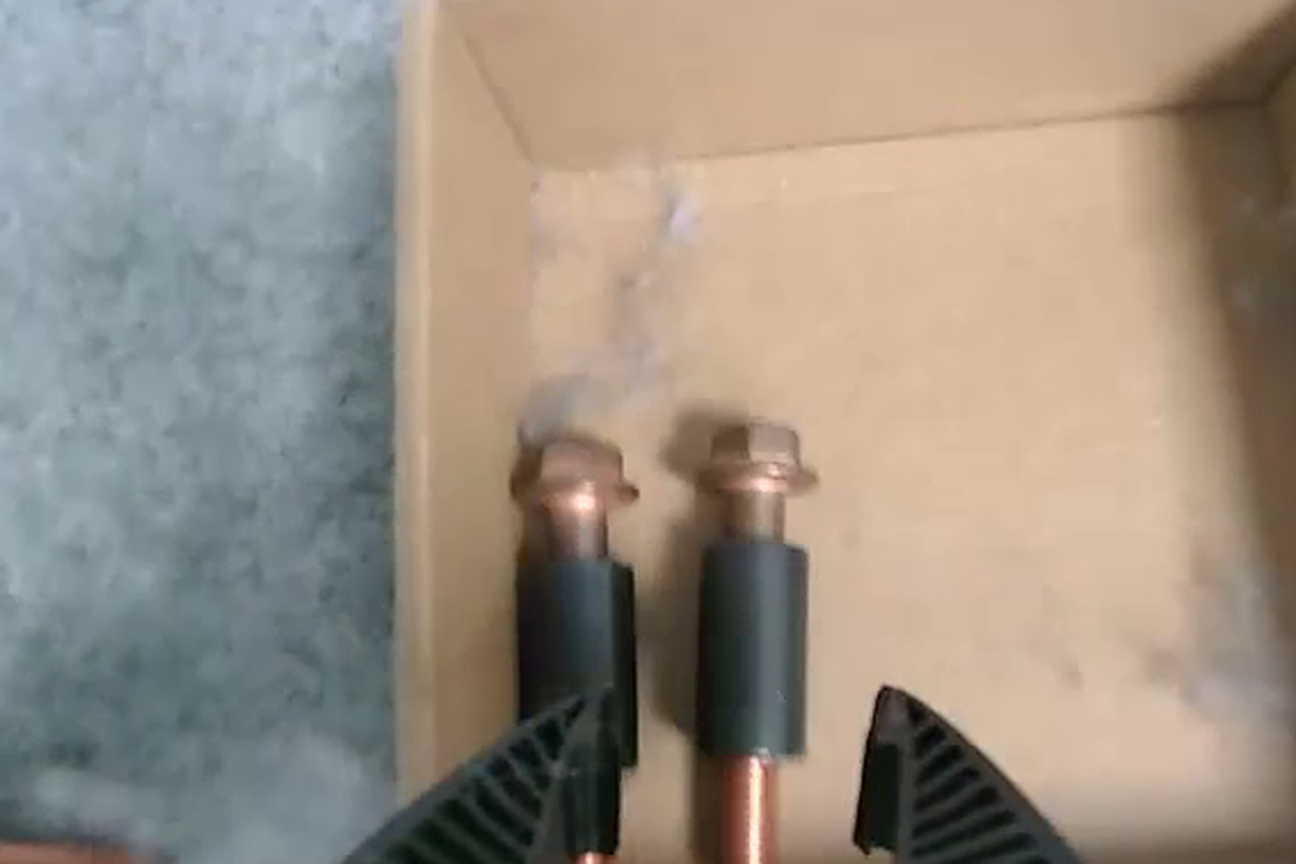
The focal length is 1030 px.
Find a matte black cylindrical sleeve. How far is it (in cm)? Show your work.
Pixel: (755, 581)
Edge pixels: (752, 540), (752, 753)
Size in pixels = 753 − 540 = 213 px
Physical size ≈ 3.5 cm
Depth = focal length × physical size / size in pixels = 1030 × 3.5 / 213 = 16.9 cm
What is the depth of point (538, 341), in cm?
20.2
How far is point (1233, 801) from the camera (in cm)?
17.3
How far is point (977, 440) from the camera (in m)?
0.19
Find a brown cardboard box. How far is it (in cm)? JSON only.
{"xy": [1050, 245], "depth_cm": 19.8}
